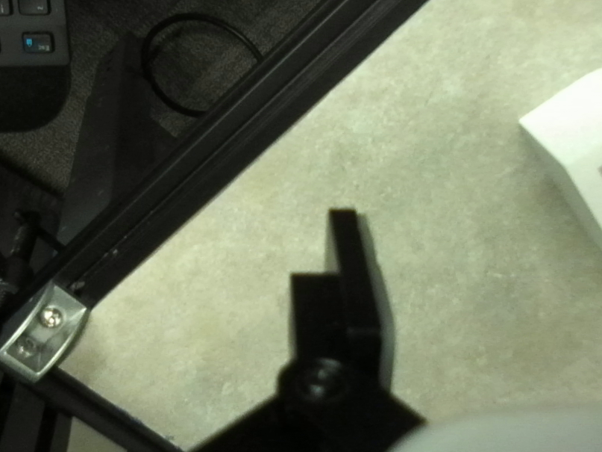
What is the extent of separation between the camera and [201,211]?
0.953 ft

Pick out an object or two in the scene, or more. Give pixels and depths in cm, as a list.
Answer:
- black frame rail (280, 66): 27.5 cm

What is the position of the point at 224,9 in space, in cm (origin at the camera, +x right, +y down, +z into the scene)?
(-11.9, -33.2, 121.6)

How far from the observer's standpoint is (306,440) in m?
0.10

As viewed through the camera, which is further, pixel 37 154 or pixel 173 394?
pixel 37 154

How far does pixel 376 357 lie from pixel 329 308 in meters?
0.02

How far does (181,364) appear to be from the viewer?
12.71 inches

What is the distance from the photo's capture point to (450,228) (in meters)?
0.31

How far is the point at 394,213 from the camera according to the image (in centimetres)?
30.3

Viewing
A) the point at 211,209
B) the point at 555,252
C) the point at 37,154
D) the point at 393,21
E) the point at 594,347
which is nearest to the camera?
the point at 393,21

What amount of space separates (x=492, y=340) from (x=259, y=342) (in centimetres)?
9.8

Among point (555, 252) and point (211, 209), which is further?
point (555, 252)

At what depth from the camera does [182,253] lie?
0.978 feet

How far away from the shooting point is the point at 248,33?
1238 millimetres

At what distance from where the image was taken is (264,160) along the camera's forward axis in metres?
0.28

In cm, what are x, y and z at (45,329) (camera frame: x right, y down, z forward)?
(-10.0, 4.0, 30.6)

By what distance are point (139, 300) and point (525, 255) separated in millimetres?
152
